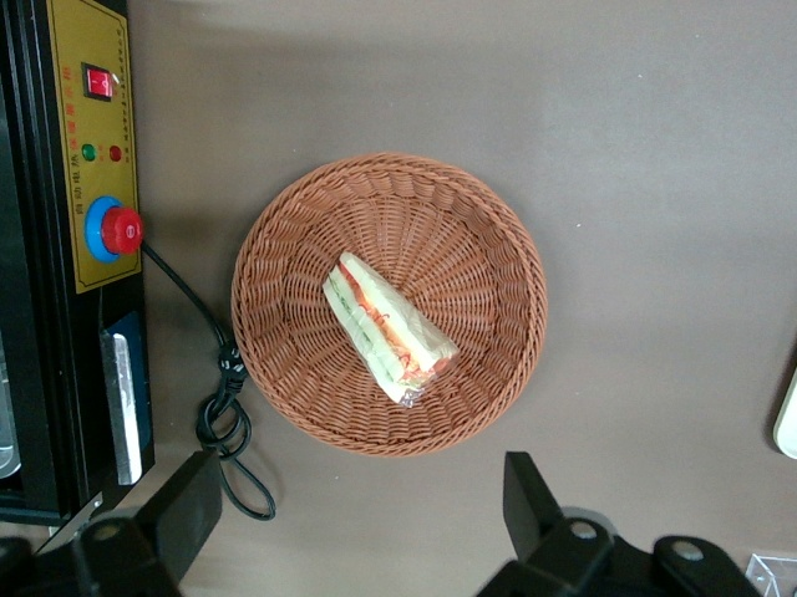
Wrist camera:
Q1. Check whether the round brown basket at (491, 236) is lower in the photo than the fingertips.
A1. No.

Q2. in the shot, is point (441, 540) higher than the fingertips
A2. No.

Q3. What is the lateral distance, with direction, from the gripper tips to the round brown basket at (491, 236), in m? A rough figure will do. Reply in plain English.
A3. The side-to-side move that centers the gripper on the round brown basket at (491, 236) is 0.10 m to the right.

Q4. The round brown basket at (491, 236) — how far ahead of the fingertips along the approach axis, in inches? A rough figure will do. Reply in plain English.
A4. The approach-axis offset between the TCP and the round brown basket at (491, 236) is 12 in.

